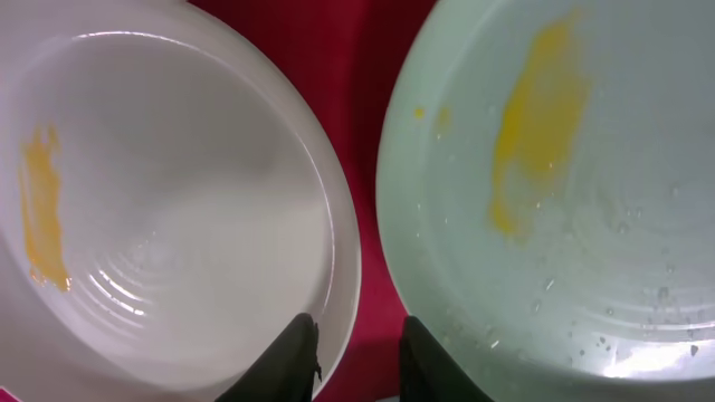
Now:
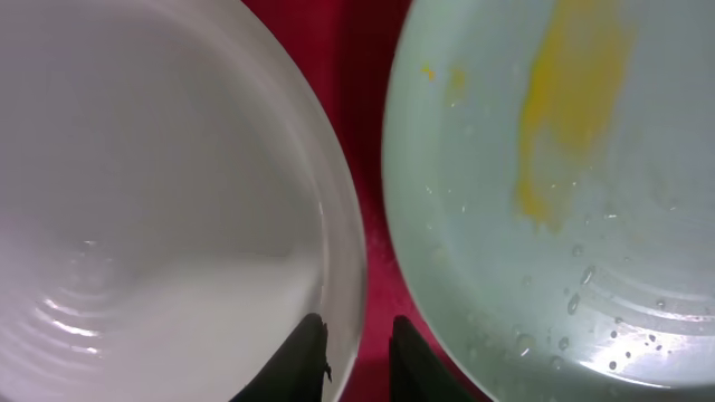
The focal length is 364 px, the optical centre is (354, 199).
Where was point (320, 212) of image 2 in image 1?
[330, 218]
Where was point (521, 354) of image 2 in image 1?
[491, 345]
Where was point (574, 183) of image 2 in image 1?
[538, 206]
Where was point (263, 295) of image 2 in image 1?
[282, 282]
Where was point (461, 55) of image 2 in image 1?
[446, 101]
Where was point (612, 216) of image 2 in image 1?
[570, 235]
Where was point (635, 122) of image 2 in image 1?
[588, 159]
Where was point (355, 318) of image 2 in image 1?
[355, 306]
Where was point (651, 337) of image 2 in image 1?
[602, 339]
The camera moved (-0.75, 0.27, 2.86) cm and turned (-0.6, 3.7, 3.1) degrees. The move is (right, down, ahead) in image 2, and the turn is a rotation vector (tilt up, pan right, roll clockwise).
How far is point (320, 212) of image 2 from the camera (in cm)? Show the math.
In image 1: (330, 218)
Lens distortion: small
With the camera's turn undone = (330, 218) rotated by (0.6, -3.7, -3.1) degrees = (307, 216)
Parallax in x = 307 - 320 = -13 px
Pixels from centre = 307 - 354 = -47 px
Depth = (focal length · move right - pixels from centre · move ahead) / parallax = (364 · (-0.75) - (-47) · 2.86) / (-13) = (-273 - (-134.42)) / (-13) = -138.58 / (-13) = 10.7 cm
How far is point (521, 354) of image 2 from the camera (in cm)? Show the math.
In image 1: (491, 345)
Lens distortion: small
With the camera's turn undone = (491, 345) rotated by (0.6, -3.7, -3.1) degrees = (472, 331)
Parallax in x = 472 - 521 = -49 px
Pixels from centre = 472 - 354 = 118 px
Depth = (focal length · move right - pixels from centre · move ahead) / parallax = (364 · (-0.75) - 118 · 2.86) / (-49) = (-273 - 337.48) / (-49) = -610.48 / (-49) = 12.5 cm
